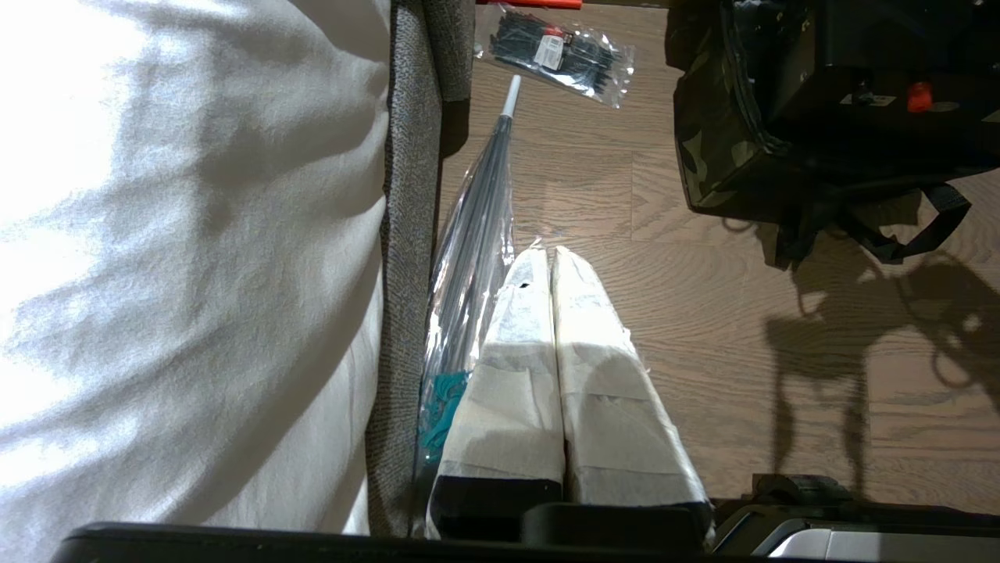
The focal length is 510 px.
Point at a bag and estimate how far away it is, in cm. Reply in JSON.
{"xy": [758, 177], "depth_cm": 58.2}
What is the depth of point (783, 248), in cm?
66.2
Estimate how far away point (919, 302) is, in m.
0.683
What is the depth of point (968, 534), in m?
0.393
